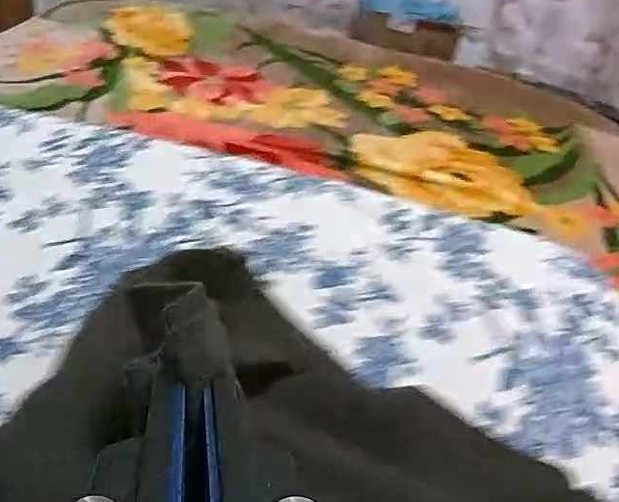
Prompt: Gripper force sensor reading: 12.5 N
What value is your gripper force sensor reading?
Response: 12.5 N

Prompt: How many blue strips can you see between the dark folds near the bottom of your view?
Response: There are two blue strips.

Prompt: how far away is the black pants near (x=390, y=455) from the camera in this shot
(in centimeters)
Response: 21.2 centimetres

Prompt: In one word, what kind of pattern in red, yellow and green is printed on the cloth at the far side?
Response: Floral

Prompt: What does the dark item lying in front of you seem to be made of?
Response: It seems to be made of fabric.

